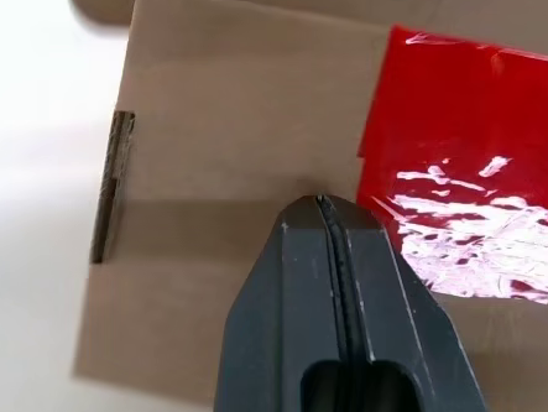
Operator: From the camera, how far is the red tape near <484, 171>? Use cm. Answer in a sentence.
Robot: The z-distance from the camera to the red tape near <484, 171> is 9.8 centimeters.
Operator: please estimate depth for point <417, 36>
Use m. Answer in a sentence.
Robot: Point <417, 36> has a depth from the camera of 0.098 meters.
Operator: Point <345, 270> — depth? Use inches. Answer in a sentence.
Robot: From where the picture was taken, point <345, 270> is about 2.7 inches away.
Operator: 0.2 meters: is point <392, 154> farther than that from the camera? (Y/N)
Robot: N.
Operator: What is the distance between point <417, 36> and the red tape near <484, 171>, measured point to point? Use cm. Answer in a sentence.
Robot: Point <417, 36> and the red tape near <484, 171> are 3.1 centimeters apart.
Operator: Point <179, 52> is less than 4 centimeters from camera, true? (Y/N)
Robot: N.
